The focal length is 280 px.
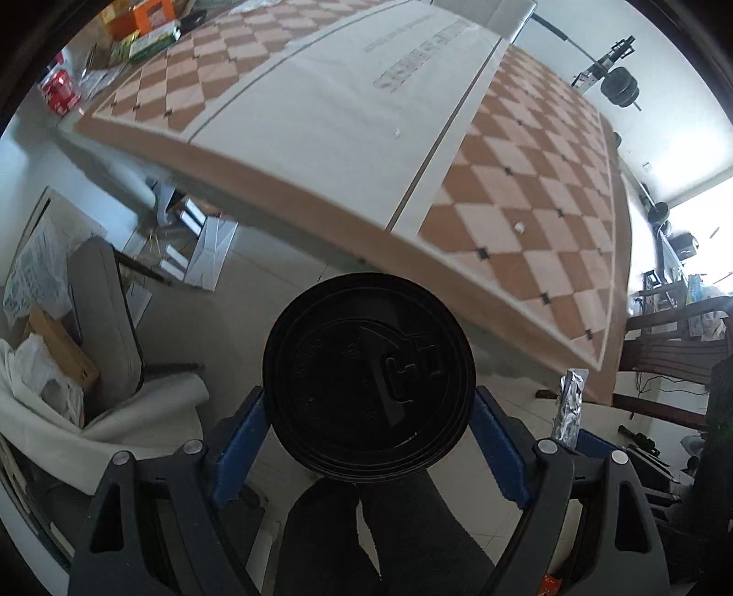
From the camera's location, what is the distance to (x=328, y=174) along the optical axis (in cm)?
23.1

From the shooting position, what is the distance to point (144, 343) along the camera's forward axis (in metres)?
0.823

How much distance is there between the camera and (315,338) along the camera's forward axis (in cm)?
11.3

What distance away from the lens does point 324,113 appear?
24.1cm

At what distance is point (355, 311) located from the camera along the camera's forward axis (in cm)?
11.5

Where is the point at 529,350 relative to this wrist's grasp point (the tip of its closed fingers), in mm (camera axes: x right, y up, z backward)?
(154, -3, -109)

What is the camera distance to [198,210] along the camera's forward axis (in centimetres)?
81.0

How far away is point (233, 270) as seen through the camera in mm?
929

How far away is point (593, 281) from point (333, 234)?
31.5 cm

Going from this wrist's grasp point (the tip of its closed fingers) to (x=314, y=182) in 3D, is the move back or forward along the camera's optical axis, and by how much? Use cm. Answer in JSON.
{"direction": "forward", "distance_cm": 9.7}

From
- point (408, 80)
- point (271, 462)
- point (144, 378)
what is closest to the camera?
point (408, 80)

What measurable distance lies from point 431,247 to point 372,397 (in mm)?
163

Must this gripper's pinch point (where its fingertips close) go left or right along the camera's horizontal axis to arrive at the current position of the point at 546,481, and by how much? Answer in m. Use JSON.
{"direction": "right", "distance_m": 0.048}

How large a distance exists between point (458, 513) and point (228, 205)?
1266mm

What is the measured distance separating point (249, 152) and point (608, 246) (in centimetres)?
46.9

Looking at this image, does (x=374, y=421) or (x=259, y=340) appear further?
(x=259, y=340)

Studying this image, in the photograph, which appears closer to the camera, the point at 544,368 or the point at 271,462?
the point at 544,368

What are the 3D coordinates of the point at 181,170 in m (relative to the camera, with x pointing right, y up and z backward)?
(-0.191, 0.143, -0.211)

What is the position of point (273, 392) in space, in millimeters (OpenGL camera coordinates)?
(-39, -32, -105)

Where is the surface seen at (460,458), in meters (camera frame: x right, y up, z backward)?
(0.352, -0.569, -0.953)

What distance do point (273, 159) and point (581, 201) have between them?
15.41 inches

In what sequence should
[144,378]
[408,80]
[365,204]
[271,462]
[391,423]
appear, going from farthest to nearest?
1. [271,462]
2. [144,378]
3. [408,80]
4. [365,204]
5. [391,423]

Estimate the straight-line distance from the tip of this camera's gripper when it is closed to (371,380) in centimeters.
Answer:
2.1

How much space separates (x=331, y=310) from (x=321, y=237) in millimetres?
127

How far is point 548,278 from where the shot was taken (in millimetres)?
255

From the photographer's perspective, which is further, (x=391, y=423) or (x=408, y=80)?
(x=408, y=80)

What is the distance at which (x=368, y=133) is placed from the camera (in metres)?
0.245
